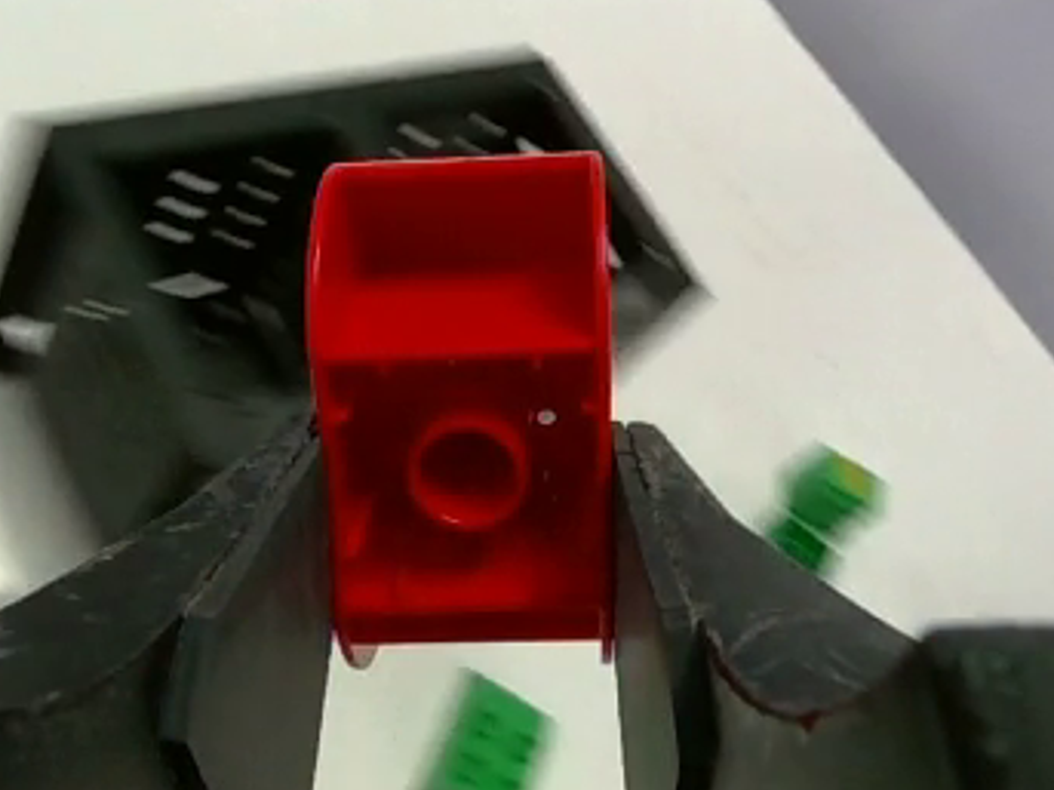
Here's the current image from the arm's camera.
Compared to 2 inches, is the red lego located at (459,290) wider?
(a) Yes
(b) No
b
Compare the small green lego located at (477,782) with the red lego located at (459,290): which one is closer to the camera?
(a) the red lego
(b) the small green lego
a
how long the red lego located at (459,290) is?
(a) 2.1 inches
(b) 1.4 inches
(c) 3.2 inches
a
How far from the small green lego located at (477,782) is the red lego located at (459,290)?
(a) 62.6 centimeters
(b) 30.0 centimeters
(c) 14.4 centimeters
b
